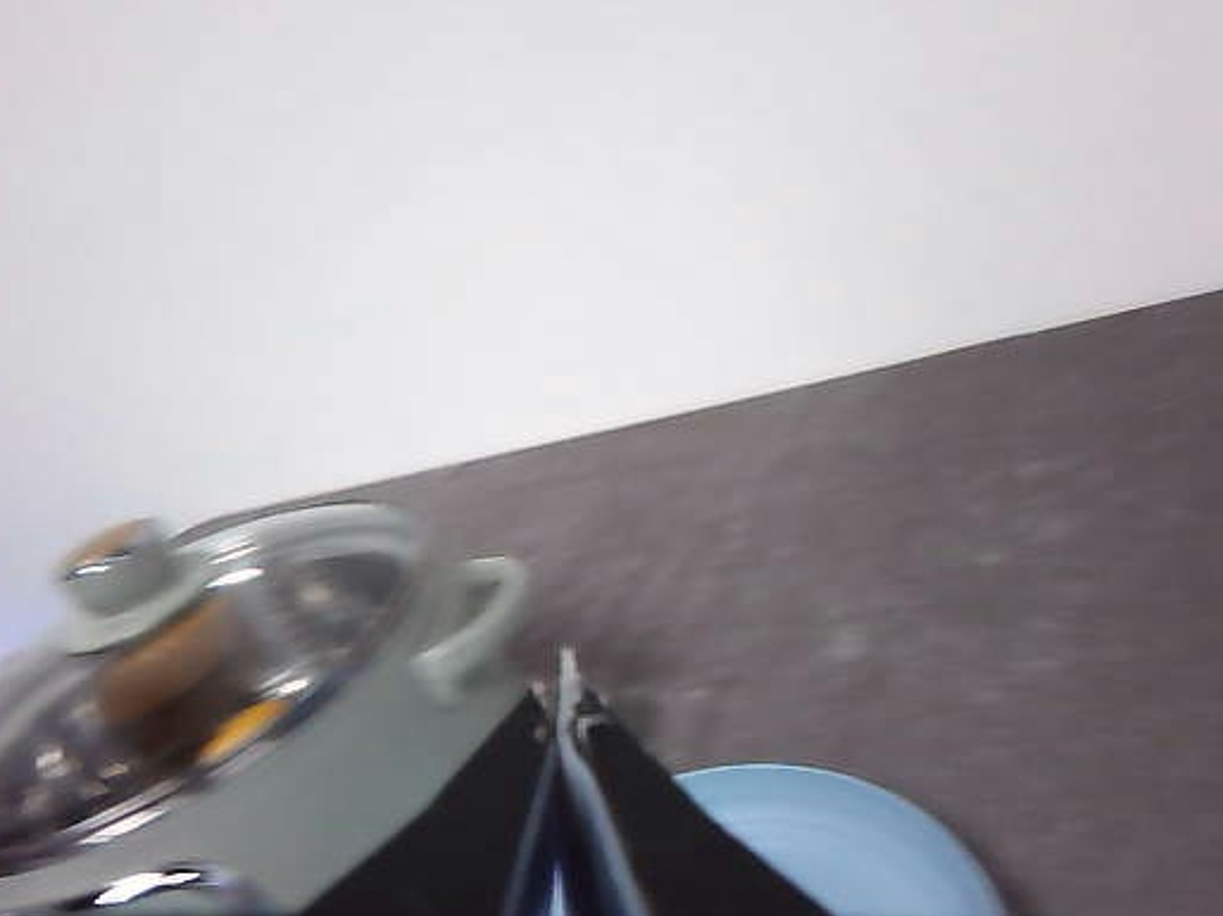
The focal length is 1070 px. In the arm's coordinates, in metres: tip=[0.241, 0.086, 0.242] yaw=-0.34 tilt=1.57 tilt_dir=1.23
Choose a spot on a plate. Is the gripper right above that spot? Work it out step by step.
Plate: at (829, 852)
Where the gripper would land: below the picture
Error right in the picture ≈ 0.030 m
Error up in the picture ≈ 0.202 m
Picture right, in the arm's axes = (cos(yaw), sin(yaw)) = (cos(-0.34), sin(-0.34)) = (0.943, -0.333)
Picture up, in the arm's axes = (-sin(yaw), cos(yaw)) = (0.333, 0.943)
Move = error right · picture right + error up · picture up = 0.030 · (0.943, -0.333) + 0.202 · (0.333, 0.943) = (0.096, 0.180) m
Target = tip + move = (0.241, 0.086) + (0.096, 0.180) = (0.337, 0.266) m
Length of the move = √(0.096² + 0.180²) = 0.204 m
Lined up (within 0.02 m)? 0.204 ≥ 0.02, so no
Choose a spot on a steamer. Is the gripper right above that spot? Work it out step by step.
Steamer: at (331, 798)
Where the gripper would land: below the picture
Error right in the picture ≈ -0.126 m
Error up in the picture ≈ 0.193 m
Picture right, in the arm's axes = (cos(yaw), sin(yaw)) = (cos(-0.34), sin(-0.34)) = (0.943, -0.333)
Picture up, in the arm's axes = (-sin(yaw), cos(yaw)) = (0.333, 0.943)
Move = error right · picture right + error up · picture up = -0.126 · (0.943, -0.333) + 0.193 · (0.333, 0.943) = (-0.055, 0.224) m
Target = tip + move = (0.241, 0.086) + (-0.055, 0.224) = (0.186, 0.310) m
Length of the move = √((-0.055)² + 0.224²) = 0.231 m
Lined up (within 0.02 m)? 0.231 ≥ 0.02, so no
